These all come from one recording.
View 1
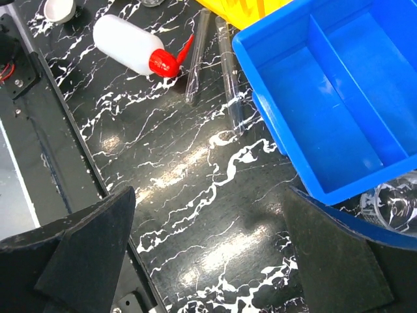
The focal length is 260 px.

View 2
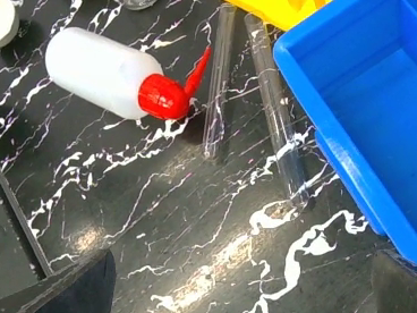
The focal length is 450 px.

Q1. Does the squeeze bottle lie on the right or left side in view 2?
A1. left

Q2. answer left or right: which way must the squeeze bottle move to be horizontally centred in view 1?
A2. right

